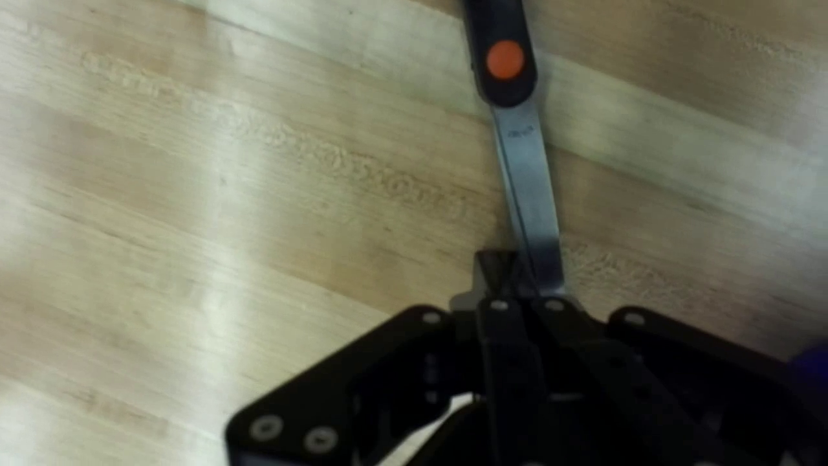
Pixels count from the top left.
Prompt: Judging by the image, how wide do you think the orange pivot cap at [504, 59] is, in centimetres?
Response: approx. 1 centimetre

Prompt: Give me the depth of the orange pivot cap at [504, 59]. Report lengths in centimetres.
Response: approx. 14 centimetres

